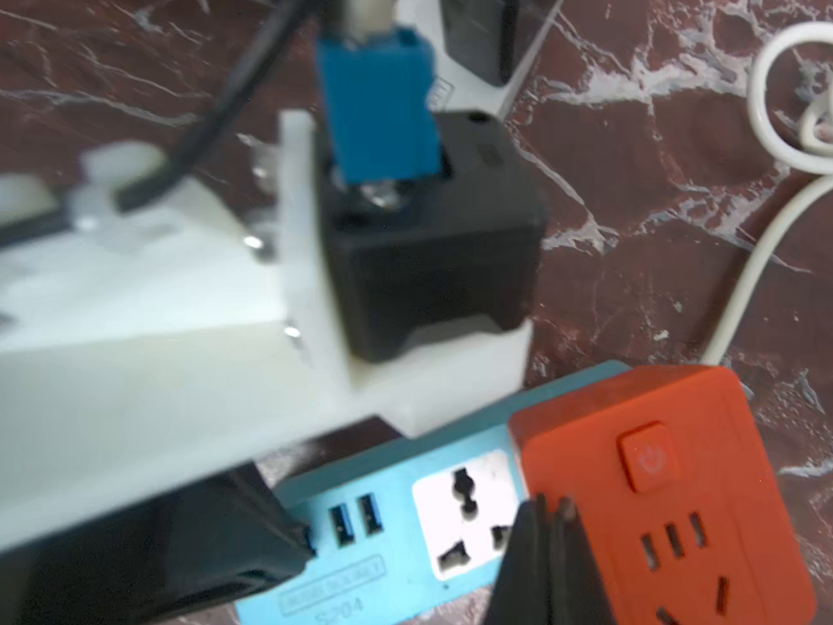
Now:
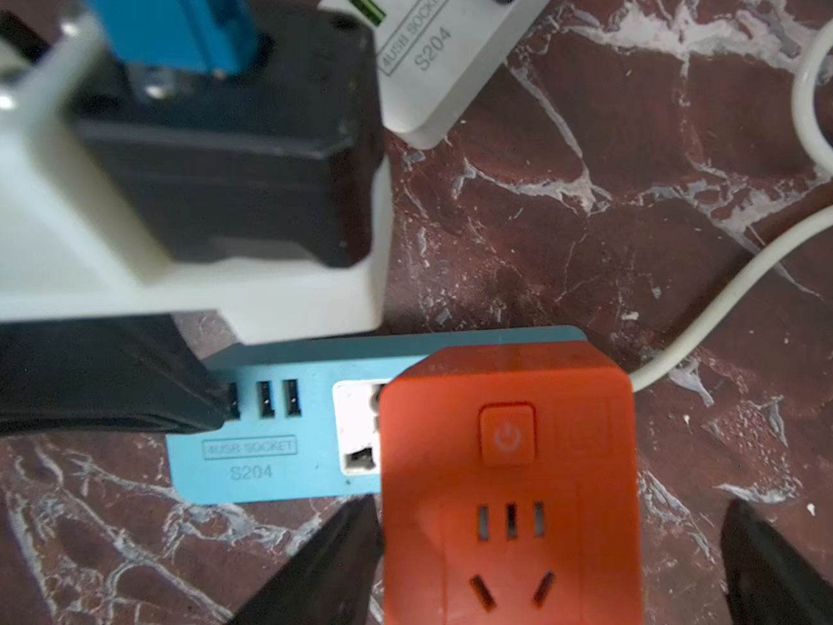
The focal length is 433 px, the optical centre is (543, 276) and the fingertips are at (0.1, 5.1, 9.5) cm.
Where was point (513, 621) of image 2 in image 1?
out of view
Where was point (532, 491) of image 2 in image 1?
[685, 504]
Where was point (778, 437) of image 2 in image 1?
[816, 408]
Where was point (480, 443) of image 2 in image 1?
[628, 473]
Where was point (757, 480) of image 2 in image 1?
[810, 454]
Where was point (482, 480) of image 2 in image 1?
[637, 510]
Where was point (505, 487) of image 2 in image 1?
[659, 508]
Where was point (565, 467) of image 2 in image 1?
[706, 471]
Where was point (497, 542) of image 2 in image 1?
[668, 566]
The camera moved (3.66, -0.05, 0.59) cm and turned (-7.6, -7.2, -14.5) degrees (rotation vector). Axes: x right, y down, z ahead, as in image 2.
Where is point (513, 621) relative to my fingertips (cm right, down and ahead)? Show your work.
Match in image 1: out of view, so can't triangulate
Depth ≈ 9.8 cm
Right of the camera ≈ -0.7 cm
Down from the camera ≈ 7.3 cm
From the fingertips = (right, down, depth) - fingertips = (-0.7, 7.3, 9.8) - (0.1, 5.1, 9.5) = (-0.8, 2.2, 0.3) cm
Is that point where the fingertips would close? no
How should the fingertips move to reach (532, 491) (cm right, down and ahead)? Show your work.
Match in image 1: (685, 504)
Lens distortion: small
Without the rotation = (685, 504) rotated by (7.6, 7.2, 14.5) degrees = (682, 477)
Parallax in x = 682 - 532 = 150 px
Pixels from centre = 682 - 543 = 139 px
Depth = (focal length × move right - pixels from centre × move ahead) / parallax = (433 × 3.66 - 139 × 0.59) / 150 = (1584.78 - 82.01) / 150 = 1502.77 / 150 = 10.0 cm
Right of the camera ≈ -0.2 cm
Down from the camera ≈ 4.6 cm
From the fingertips = (right, down, depth) - fingertips = (-0.2, 4.6, 10.0) - (0.1, 5.1, 9.5) = (-0.3, -0.5, 0.5) cm
Is that point where the fingertips would close? maybe
